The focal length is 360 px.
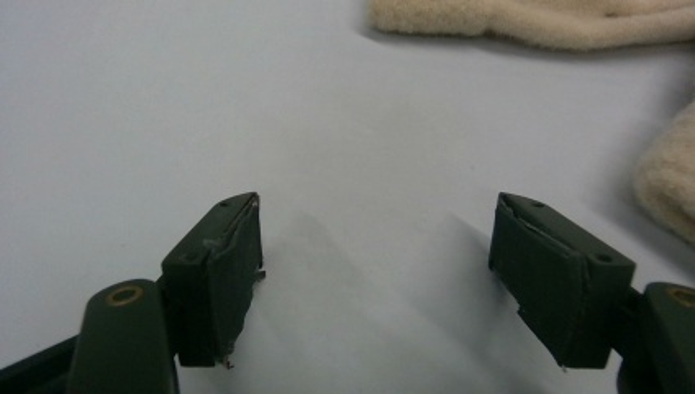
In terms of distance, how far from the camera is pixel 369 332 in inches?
3.80

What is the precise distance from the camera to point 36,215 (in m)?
0.11

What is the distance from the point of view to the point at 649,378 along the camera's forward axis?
0.06 meters

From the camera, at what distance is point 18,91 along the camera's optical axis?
14.2 centimetres

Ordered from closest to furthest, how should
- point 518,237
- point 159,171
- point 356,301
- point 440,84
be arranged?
point 518,237 → point 356,301 → point 159,171 → point 440,84

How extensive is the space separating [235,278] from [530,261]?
2.41 inches

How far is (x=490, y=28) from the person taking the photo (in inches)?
5.91

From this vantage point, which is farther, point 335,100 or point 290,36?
point 290,36

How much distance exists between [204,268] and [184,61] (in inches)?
4.76

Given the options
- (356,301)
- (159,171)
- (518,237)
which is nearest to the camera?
(518,237)

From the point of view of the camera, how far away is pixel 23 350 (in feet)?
0.31

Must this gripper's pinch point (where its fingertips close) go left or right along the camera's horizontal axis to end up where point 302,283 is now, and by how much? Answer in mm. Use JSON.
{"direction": "left", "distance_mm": 22}

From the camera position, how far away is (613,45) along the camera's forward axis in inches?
5.86

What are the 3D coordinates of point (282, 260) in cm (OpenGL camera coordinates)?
(-1.9, -1.9, -10.7)

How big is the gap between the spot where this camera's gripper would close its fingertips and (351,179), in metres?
0.02

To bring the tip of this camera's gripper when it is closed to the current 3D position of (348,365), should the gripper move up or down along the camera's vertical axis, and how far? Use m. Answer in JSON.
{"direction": "down", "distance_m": 0.037}

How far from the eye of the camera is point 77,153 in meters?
0.13

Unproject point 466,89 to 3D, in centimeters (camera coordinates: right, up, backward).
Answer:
(4.8, 4.3, -14.2)

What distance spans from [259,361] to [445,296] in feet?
0.17

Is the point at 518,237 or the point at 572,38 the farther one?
the point at 572,38

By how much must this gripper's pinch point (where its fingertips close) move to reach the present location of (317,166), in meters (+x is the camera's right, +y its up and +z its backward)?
(-0.019, 0.017, -0.011)

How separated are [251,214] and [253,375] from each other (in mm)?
42

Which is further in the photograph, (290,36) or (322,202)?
(290,36)

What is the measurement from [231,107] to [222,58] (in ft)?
0.10

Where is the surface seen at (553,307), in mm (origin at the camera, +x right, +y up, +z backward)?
(40, -21, -68)

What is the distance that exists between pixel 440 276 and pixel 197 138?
0.10 metres

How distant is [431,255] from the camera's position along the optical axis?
108 mm
